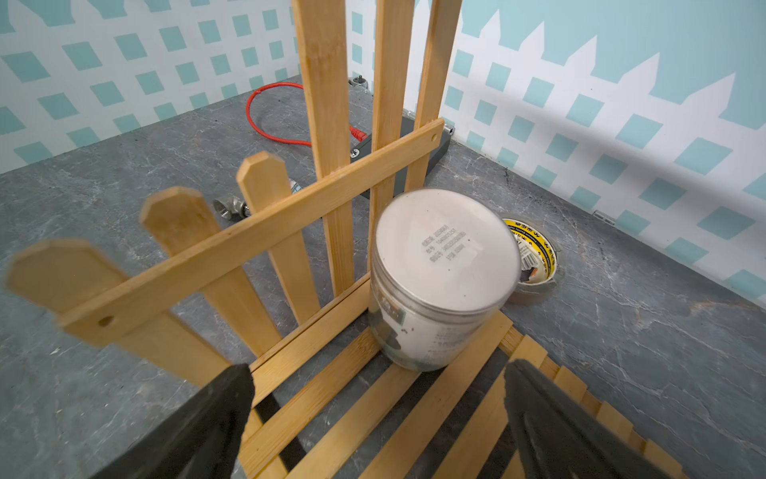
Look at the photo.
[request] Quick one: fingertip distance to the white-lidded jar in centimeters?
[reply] 8.1 cm.
